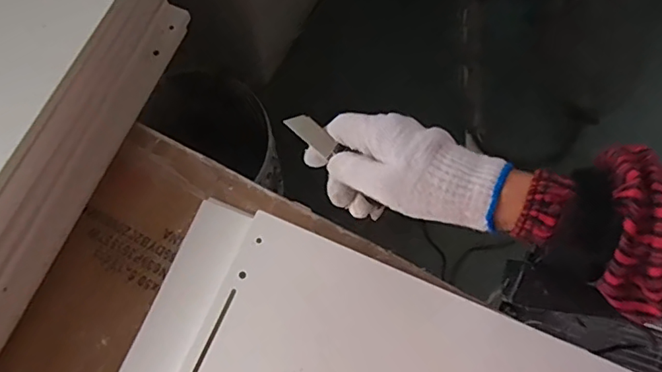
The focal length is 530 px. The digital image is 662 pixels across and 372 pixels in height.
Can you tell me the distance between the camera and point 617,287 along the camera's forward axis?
0.332m

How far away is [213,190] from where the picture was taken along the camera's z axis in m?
0.501

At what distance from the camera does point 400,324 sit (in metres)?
0.451

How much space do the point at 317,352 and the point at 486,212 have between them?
19.3 centimetres

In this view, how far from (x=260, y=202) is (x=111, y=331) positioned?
0.174 meters

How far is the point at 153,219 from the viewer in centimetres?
49.2

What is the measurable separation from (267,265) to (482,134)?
3.168 ft

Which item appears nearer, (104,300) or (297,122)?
(297,122)

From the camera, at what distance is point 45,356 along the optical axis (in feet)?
1.572

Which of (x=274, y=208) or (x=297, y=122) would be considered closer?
(x=297, y=122)

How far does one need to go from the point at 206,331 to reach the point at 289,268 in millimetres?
86

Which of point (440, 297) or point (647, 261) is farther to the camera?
point (440, 297)

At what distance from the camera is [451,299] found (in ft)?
1.454

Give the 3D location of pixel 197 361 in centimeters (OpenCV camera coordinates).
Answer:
(-10.9, 14.2, 43.4)

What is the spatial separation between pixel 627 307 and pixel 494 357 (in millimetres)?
127

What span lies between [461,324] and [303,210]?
171mm

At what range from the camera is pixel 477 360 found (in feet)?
1.437

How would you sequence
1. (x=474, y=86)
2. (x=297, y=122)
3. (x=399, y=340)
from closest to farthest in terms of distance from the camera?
(x=297, y=122) < (x=399, y=340) < (x=474, y=86)

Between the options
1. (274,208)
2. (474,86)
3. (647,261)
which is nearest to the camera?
(647,261)

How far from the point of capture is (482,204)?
35.0cm

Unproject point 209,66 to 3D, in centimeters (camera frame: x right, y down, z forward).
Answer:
(-21.9, -21.6, 93.7)

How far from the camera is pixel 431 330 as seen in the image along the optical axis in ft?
1.465

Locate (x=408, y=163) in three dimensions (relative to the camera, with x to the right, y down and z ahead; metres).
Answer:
(0.053, -0.015, 0.359)
